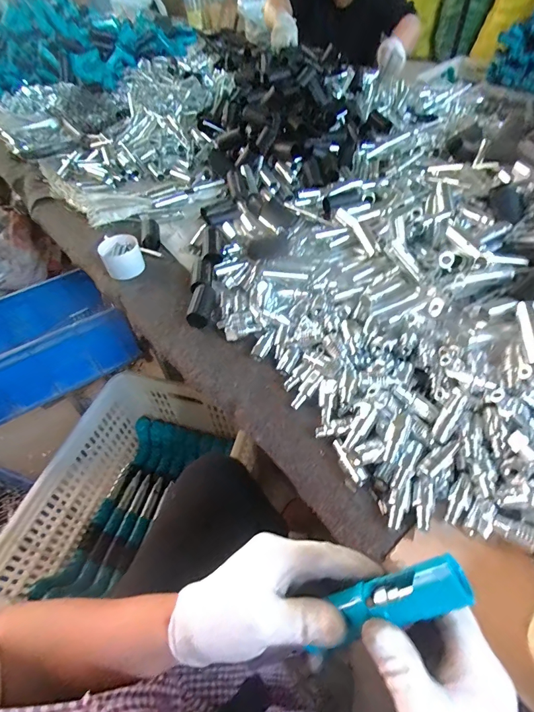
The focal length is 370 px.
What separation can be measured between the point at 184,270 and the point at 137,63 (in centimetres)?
128.9

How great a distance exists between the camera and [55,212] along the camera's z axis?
31.94 inches

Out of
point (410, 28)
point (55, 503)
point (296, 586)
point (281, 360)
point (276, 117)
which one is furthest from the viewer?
point (410, 28)

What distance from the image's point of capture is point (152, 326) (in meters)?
0.576

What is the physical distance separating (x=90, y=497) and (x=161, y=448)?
194mm

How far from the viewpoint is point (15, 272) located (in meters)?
1.482

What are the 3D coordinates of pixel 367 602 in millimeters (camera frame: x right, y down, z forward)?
(67, 163, 245)

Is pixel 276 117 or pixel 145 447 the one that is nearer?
pixel 276 117

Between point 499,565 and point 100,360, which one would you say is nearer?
point 499,565

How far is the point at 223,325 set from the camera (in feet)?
1.765

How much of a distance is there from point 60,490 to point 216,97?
1196mm

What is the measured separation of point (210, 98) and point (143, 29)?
2.576 feet

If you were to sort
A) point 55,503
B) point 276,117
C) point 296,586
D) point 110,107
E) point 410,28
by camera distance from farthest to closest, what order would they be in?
1. point 410,28
2. point 110,107
3. point 276,117
4. point 55,503
5. point 296,586

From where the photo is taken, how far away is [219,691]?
0.416 metres

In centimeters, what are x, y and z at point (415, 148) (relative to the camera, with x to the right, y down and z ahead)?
(32.3, -45.1, 80.4)

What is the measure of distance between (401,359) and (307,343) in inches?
4.72

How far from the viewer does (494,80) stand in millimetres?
1928

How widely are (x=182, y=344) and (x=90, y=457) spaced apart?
0.474 m

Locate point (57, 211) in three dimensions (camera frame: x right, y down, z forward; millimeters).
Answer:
(-456, -315, 806)

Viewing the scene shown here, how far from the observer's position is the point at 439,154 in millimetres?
772

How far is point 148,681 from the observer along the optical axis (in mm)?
282

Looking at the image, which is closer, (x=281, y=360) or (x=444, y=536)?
(x=444, y=536)

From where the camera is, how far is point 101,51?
1.388 meters
